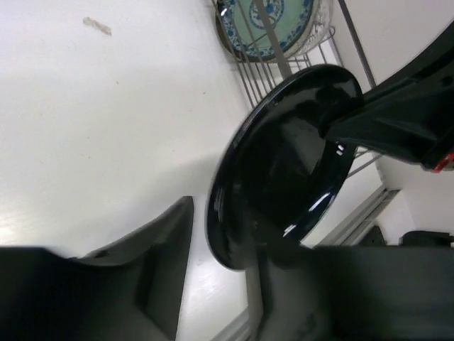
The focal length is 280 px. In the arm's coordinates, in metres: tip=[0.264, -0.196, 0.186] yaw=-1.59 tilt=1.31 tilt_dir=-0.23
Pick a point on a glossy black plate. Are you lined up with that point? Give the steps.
Glossy black plate: pixel (279, 177)
Spot straight below the gripper: (213, 205)
Gap right in the image ≈ 0.063 m
Gap up in the image ≈ 0.032 m
Image right, in the arm's axes = (cos(yaw), sin(yaw)) = (cos(-1.59), sin(-1.59)) = (-0.019, -1.000)
Image up, in the arm's axes = (-sin(yaw), cos(yaw)) = (1.000, -0.019)
Move = gap right · image right + gap up · image up = 0.063 · (-0.019, -1.000) + 0.032 · (1.000, -0.019) = (0.031, -0.064) m
New position = tip + move = (0.264, -0.196) + (0.031, -0.064) = (0.295, -0.260) m
Distance to move = √(0.031² + (-0.064)²) = 0.071 m
Lined up (within 0.02 m)? 0.071 ≥ 0.02, so no
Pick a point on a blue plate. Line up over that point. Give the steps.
Blue plate: pixel (291, 15)
Spot straight below the gripper: (213, 205)
Gap right in the image ≈ 0.157 m
Gap up in the image ≈ 0.302 m
Image right, in the arm's axes = (cos(yaw), sin(yaw)) = (cos(-1.59), sin(-1.59)) = (-0.019, -1.000)
Image up, in the arm's axes = (-sin(yaw), cos(yaw)) = (1.000, -0.019)
Move = gap right · image right + gap up · image up = 0.157 · (-0.019, -1.000) + 0.302 · (1.000, -0.019) = (0.299, -0.163) m
New position = tip + move = (0.264, -0.196) + (0.299, -0.163) = (0.563, -0.359) m
Distance to move = √(0.299² + (-0.163)²) = 0.341 m
Lined up to begin with (within 0.02 m)? 0.341 ≥ 0.02, so no
